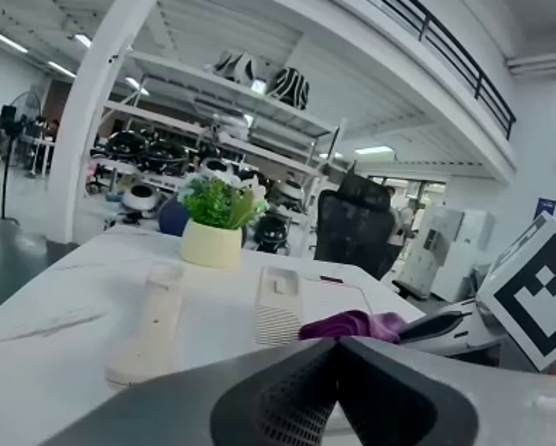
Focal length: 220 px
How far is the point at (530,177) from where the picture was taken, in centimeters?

About 197.6 centimeters.

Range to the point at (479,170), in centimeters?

Looks like 280.0 centimeters.

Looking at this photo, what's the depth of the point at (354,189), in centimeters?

Close to 120.5 centimeters.

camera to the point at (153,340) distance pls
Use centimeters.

It's roughly 19.5 centimeters from the lens.

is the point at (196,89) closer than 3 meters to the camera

yes

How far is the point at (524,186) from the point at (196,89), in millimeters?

I get 4693 millimeters.

